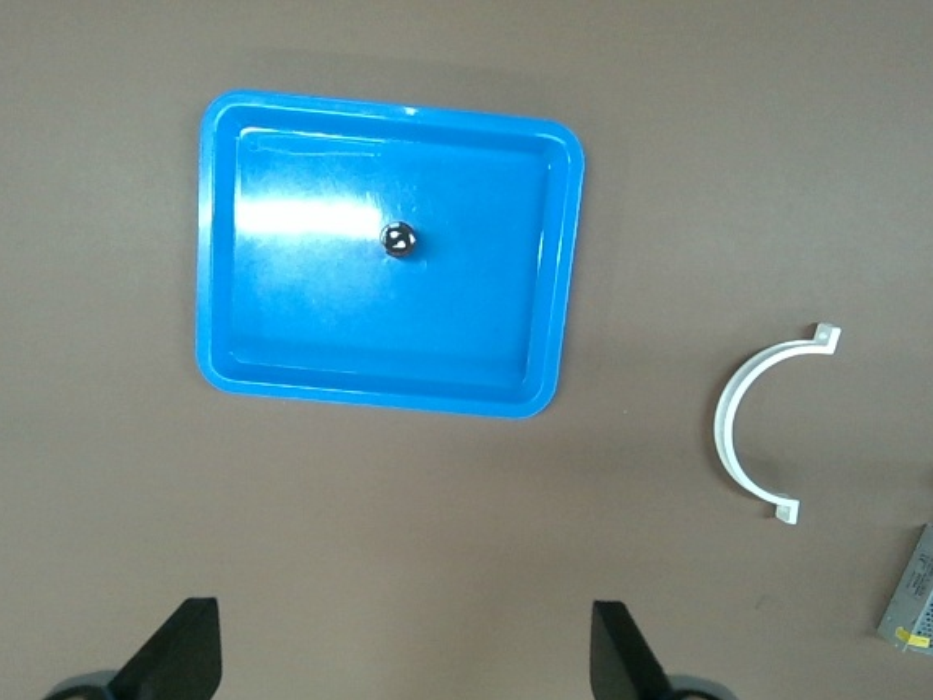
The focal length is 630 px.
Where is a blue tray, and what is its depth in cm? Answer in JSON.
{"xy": [433, 310], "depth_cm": 59.7}
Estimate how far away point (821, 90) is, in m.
0.57
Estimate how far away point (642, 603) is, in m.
0.66
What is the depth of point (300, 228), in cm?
58.0
